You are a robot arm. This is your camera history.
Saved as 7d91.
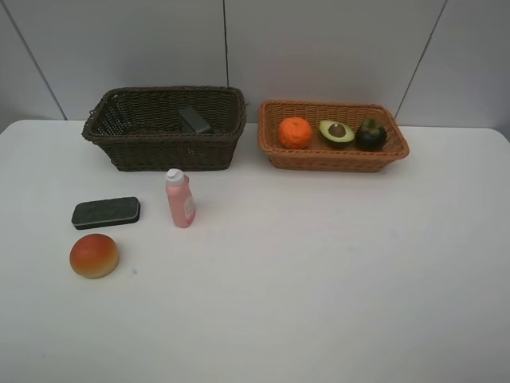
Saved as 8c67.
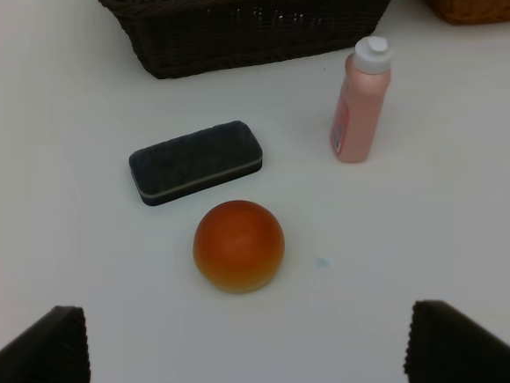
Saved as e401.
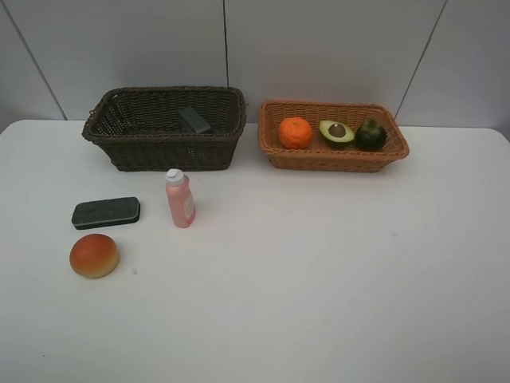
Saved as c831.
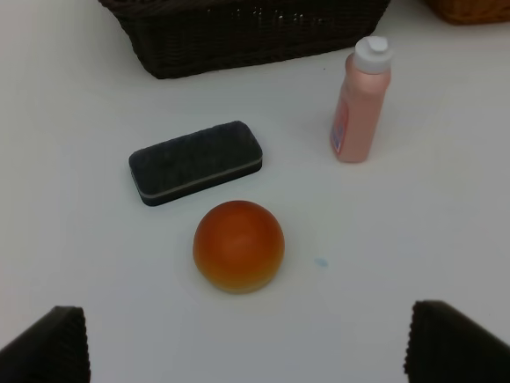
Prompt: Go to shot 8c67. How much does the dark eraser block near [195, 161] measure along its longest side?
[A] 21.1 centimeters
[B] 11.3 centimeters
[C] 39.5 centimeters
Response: B

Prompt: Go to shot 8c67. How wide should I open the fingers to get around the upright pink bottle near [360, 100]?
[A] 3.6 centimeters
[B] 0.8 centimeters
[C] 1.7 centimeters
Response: A

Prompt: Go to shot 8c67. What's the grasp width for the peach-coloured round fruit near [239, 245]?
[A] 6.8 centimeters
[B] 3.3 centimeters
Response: A

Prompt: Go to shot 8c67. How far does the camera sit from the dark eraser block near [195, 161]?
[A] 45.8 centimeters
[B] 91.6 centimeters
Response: A

